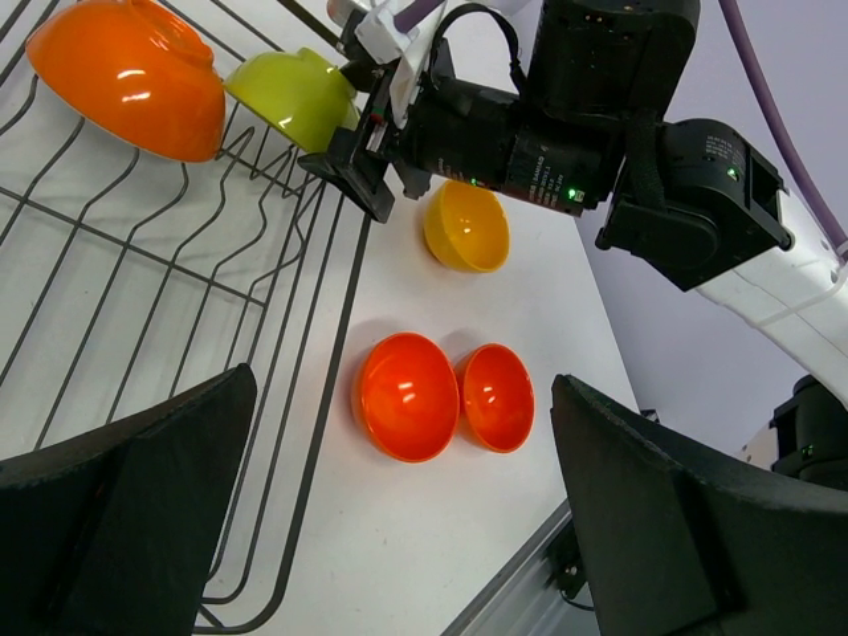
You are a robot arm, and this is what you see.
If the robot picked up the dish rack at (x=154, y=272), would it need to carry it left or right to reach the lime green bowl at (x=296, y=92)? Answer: right
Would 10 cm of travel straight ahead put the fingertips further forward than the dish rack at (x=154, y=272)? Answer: No.
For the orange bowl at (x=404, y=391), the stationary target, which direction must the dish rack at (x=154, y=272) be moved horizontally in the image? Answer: right
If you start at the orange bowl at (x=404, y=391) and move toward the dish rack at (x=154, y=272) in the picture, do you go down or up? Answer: up
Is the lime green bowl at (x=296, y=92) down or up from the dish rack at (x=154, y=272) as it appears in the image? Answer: up
